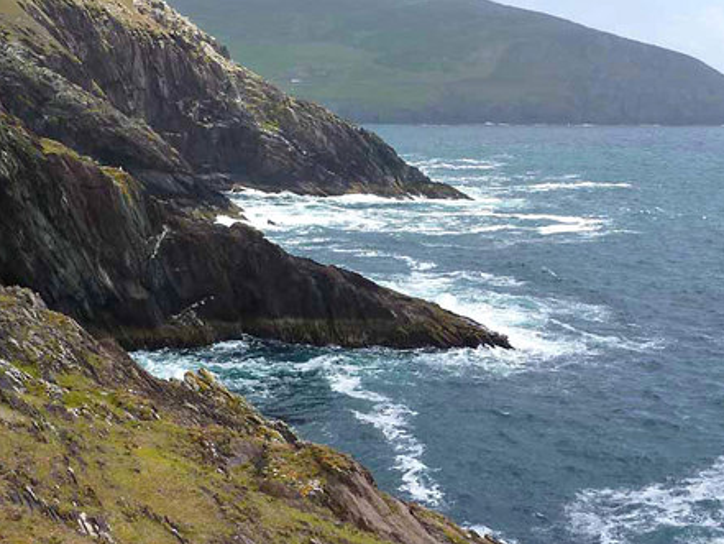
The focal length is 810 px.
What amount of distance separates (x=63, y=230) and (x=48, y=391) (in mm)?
33558

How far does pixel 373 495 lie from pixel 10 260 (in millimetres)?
37412

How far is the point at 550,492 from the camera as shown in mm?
51033

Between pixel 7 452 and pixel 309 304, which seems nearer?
pixel 7 452

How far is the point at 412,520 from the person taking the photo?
38.0 metres

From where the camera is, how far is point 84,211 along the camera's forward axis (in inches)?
2651

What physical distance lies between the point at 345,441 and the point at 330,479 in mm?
18466

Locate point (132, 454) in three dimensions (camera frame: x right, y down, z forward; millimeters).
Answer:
(-9045, 7171, 31667)

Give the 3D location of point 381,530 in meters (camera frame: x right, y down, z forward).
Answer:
(0.83, 11.16, 35.61)

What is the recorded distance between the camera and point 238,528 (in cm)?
2874

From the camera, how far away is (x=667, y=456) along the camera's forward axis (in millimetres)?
56132

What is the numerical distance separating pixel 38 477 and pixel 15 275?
131ft

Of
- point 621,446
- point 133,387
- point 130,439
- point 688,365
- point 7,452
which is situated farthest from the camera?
point 688,365

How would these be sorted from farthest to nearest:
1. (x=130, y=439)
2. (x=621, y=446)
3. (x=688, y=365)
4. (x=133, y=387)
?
(x=688, y=365), (x=621, y=446), (x=133, y=387), (x=130, y=439)

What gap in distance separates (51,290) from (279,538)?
131ft

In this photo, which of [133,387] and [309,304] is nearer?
[133,387]

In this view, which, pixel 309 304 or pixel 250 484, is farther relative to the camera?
pixel 309 304

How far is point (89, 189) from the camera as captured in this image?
223ft

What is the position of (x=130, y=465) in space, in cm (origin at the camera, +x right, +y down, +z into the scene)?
(-875, 732, 3040)

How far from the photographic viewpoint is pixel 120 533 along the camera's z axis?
81.1 ft

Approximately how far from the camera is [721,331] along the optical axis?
82263mm

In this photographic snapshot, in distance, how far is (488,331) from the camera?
75.2 metres

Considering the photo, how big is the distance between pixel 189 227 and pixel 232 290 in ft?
24.2
